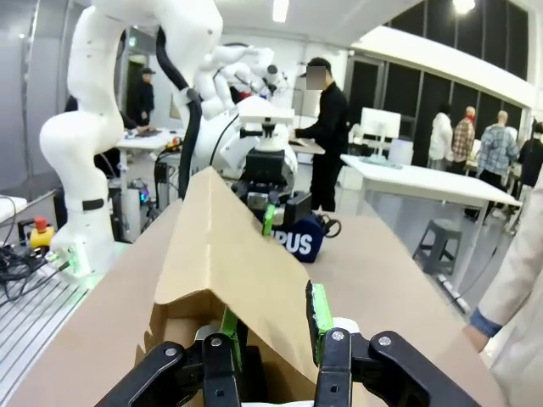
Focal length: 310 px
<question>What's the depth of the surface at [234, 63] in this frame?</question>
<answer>The z-distance from the camera to the surface at [234, 63] is 1.82 metres.</answer>
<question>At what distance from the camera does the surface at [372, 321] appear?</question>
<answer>Along the camera's viewing axis, the surface at [372, 321] is 0.43 metres out.</answer>
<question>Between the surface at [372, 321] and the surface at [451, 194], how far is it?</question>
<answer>A straight line from the surface at [451, 194] to the surface at [372, 321] would be 1.38 metres long.</answer>
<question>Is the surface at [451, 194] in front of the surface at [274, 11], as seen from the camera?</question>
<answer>yep</answer>
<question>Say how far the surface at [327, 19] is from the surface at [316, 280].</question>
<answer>The distance from the surface at [327, 19] to the surface at [316, 280] is 4.43 metres.</answer>
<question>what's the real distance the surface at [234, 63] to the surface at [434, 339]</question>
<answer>As the crow flies, the surface at [234, 63] to the surface at [434, 339] is 1.90 metres.</answer>
